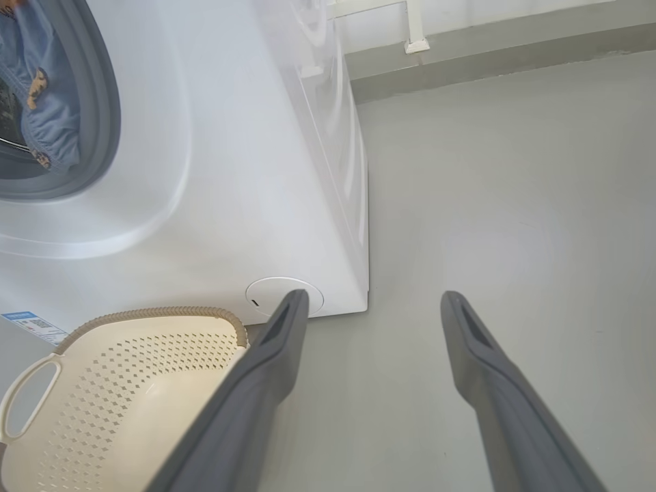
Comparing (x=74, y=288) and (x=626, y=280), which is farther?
(x=74, y=288)

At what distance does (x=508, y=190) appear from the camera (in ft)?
2.031

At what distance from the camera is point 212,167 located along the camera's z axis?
334mm

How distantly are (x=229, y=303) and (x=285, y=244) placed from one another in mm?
157

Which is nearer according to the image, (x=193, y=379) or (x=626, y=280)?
(x=626, y=280)

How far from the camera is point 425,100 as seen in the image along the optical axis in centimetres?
95.9

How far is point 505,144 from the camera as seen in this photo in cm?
71.9

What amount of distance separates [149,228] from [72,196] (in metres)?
0.088

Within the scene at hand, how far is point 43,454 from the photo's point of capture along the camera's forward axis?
0.420m

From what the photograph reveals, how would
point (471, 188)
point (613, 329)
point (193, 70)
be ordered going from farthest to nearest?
point (471, 188) > point (613, 329) > point (193, 70)

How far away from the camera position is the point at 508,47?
0.894m

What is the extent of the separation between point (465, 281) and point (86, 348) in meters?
0.563

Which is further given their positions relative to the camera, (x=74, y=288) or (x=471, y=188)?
(x=471, y=188)

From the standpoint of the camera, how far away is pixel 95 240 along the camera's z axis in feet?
1.458

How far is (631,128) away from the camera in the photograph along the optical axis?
2.084ft

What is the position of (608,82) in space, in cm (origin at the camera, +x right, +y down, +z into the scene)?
(69.8, -41.3, 77.4)

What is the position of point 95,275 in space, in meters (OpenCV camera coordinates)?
(-0.307, 0.039, 0.470)

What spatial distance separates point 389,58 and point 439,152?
45.8 cm

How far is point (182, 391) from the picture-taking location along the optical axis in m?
0.531

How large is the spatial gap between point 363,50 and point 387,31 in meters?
0.096

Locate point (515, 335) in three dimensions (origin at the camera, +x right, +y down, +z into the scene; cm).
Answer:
(25.9, 12.3, 42.8)

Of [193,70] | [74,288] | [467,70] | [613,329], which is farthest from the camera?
[467,70]

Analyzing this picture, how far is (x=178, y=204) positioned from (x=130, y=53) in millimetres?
137
